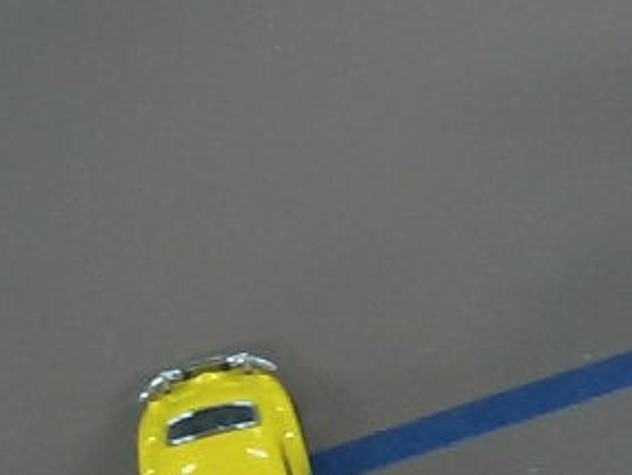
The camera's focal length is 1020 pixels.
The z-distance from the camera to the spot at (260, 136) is 35.0cm.
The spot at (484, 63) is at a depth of 35.9cm.
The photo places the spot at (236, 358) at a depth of 30.3cm.
